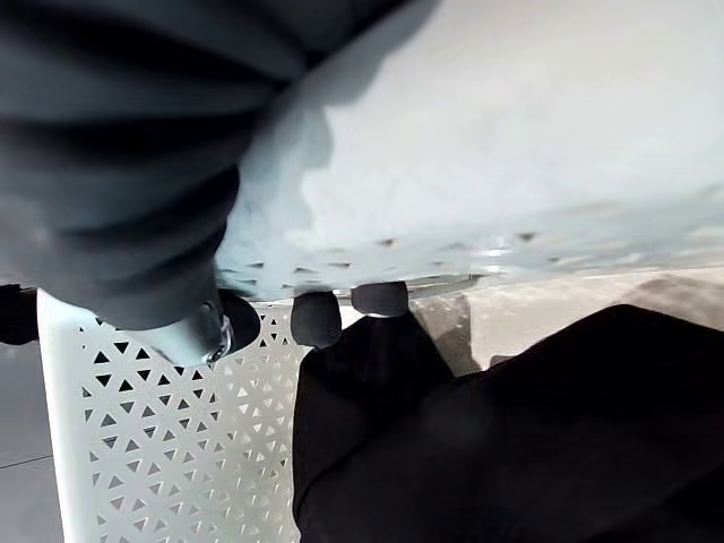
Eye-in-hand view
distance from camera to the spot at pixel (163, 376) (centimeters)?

18.6 cm

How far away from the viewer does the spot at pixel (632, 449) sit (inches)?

4.7 in

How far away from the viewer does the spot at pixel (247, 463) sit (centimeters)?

22.6 cm

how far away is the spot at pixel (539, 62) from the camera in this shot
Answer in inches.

1.4 in

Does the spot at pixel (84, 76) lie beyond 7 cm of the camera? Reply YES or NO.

NO

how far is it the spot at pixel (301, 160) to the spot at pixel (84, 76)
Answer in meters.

0.027 m

